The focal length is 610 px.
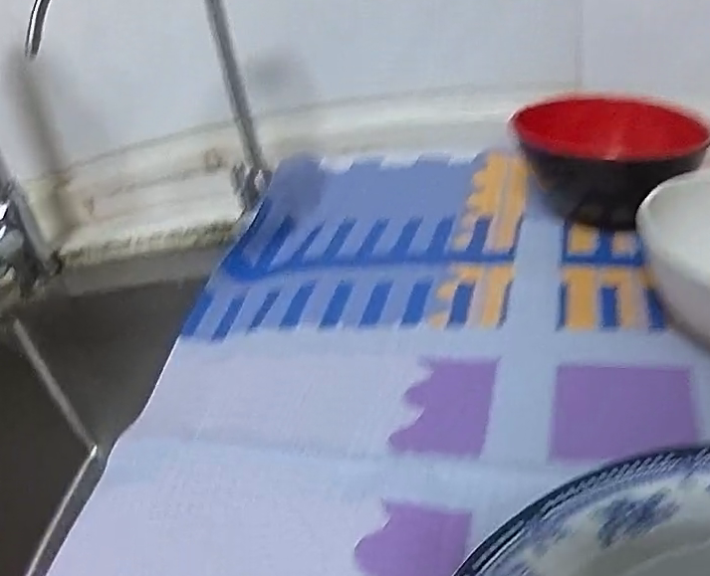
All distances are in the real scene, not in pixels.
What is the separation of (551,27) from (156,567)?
405mm

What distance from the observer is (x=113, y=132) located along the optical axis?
0.542 metres

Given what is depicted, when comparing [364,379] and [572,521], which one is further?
[364,379]

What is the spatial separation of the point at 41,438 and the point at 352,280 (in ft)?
0.689

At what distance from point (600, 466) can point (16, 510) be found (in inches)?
11.63

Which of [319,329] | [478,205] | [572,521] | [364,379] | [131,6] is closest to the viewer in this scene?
[572,521]

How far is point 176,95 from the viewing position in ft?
1.658

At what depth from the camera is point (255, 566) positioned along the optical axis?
203 millimetres

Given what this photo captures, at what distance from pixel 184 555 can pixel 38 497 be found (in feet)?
0.419

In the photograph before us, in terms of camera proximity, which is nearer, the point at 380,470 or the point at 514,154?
the point at 380,470

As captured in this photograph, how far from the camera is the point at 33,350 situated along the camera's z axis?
0.434m

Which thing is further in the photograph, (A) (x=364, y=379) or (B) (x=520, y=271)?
(B) (x=520, y=271)

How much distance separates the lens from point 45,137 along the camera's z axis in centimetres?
56.2

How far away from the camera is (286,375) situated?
292 mm

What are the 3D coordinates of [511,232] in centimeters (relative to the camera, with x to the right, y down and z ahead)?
(9.2, -3.5, 36.0)

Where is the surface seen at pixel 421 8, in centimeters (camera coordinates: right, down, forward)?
(3.6, -20.7, 41.7)

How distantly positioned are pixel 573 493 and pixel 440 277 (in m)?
0.171

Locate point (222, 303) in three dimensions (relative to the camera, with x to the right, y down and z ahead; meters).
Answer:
(-0.081, 0.007, 0.369)

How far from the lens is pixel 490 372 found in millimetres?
259

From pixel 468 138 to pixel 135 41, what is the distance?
30.1 centimetres

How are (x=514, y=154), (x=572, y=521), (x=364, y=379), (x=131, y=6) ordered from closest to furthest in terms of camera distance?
(x=572, y=521), (x=364, y=379), (x=514, y=154), (x=131, y=6)

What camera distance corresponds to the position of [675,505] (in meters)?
0.168

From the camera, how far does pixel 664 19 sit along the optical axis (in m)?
0.366
